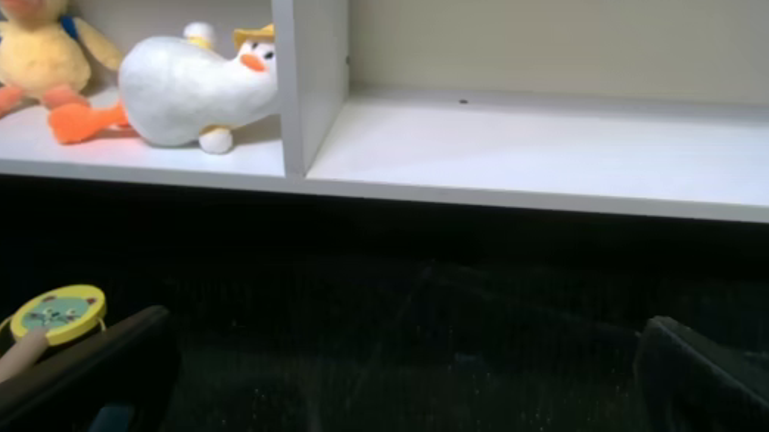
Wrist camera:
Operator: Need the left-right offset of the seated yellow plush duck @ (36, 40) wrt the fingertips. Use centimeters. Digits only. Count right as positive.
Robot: -30.1
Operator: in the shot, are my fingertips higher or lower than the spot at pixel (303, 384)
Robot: higher
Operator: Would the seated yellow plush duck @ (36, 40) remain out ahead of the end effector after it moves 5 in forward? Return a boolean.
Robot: true
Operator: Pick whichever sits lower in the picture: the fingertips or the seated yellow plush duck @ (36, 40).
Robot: the fingertips
